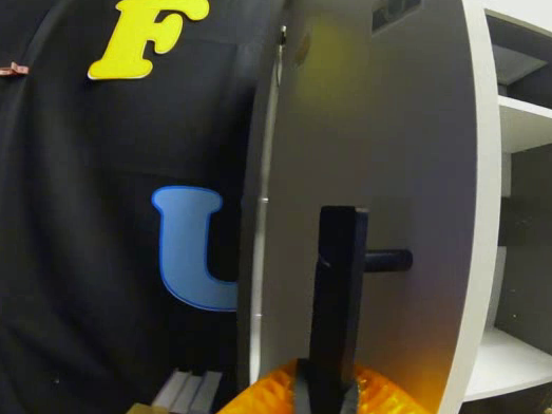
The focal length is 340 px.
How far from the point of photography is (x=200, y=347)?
70.3 cm

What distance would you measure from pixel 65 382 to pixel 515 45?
4.222 ft

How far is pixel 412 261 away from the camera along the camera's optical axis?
0.447 feet

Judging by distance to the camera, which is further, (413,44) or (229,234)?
(229,234)

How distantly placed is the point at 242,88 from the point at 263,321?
2.033ft

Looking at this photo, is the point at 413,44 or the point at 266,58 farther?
the point at 266,58

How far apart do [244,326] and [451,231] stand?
25.3 centimetres

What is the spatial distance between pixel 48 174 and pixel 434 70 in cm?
82.1

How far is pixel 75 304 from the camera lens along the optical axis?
0.670 meters

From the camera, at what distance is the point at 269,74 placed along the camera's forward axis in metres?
0.329

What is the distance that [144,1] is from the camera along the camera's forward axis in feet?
2.328

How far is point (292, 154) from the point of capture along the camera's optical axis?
0.278 metres

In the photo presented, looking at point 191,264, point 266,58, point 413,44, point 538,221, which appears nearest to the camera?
point 413,44

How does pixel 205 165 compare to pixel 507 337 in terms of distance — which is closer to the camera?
pixel 507 337

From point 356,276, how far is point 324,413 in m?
0.064

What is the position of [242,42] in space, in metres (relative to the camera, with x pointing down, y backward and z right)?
(-0.458, -0.744, -0.096)

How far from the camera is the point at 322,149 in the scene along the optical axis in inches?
9.05

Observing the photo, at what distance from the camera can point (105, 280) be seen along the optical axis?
684mm

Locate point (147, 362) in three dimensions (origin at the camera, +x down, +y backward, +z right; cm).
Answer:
(41.3, -68.5, -31.8)

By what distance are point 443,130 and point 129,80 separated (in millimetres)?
786

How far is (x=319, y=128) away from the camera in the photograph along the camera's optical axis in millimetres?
237

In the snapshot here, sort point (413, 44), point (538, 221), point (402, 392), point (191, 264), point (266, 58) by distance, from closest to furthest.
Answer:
1. point (402, 392)
2. point (413, 44)
3. point (266, 58)
4. point (538, 221)
5. point (191, 264)

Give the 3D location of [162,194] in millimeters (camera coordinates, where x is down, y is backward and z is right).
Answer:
(-30, -712, -251)
